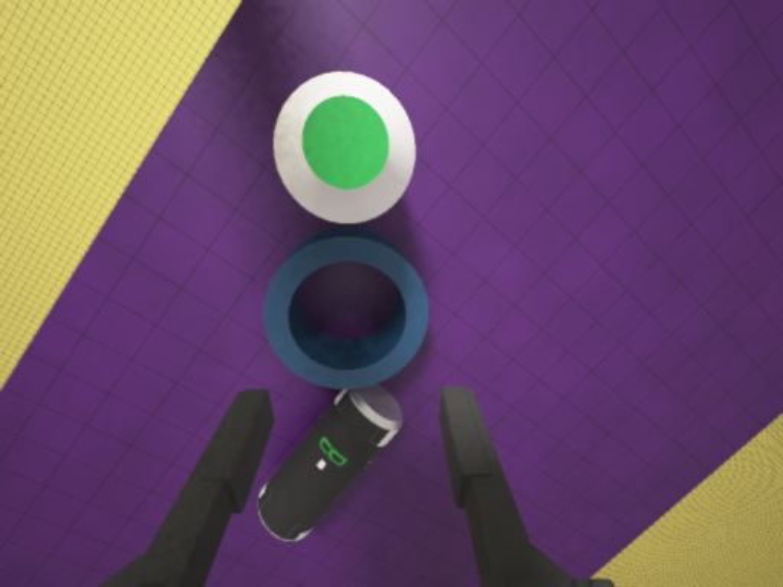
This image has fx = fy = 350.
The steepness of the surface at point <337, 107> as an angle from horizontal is 0°.
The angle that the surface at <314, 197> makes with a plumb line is 36°.
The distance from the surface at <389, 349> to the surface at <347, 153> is 15.0 cm.
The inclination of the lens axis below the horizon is 71°.
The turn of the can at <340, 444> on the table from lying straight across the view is 52°.
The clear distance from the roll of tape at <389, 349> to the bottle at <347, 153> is 1.3 cm.
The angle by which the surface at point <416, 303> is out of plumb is 90°.
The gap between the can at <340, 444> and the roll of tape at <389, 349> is 1.1 cm.
